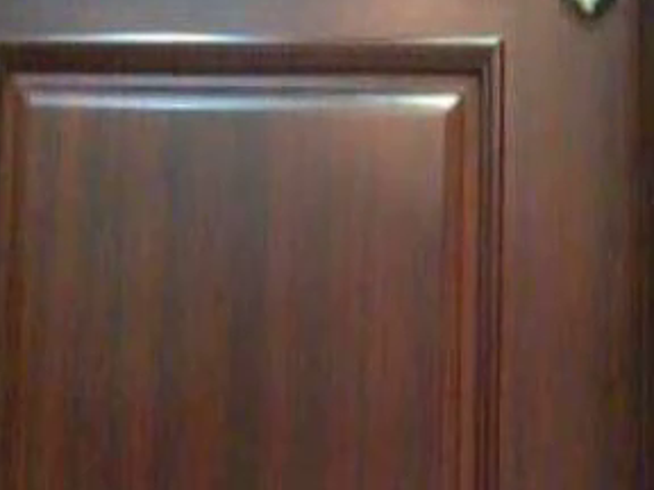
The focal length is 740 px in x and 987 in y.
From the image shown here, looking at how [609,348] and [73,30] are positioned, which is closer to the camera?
[609,348]

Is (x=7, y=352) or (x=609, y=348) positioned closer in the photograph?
(x=609, y=348)

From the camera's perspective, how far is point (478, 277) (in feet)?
1.985

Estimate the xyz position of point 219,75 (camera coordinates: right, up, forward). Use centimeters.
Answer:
(-9.0, 10.7, 64.3)

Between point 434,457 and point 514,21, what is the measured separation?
0.929 ft

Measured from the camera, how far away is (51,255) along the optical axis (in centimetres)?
63.9

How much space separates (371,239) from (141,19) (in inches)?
9.66

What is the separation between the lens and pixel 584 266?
59.6 centimetres

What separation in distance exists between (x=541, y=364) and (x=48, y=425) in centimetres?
41.4

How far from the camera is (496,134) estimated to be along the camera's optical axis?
2.021ft

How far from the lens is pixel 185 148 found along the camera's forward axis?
0.640 metres

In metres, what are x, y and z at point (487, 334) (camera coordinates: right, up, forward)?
(0.134, -0.056, 0.599)

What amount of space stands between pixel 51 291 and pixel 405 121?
320 millimetres

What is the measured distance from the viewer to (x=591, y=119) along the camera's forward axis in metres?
0.609

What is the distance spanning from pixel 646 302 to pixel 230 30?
1.264 feet

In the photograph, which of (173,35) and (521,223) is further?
(173,35)

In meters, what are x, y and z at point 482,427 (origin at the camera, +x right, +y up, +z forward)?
(0.129, -0.113, 0.591)

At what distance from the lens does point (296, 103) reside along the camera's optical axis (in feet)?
2.088

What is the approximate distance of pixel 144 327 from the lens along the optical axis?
2.054 ft

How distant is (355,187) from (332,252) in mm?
46

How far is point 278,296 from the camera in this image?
0.619m
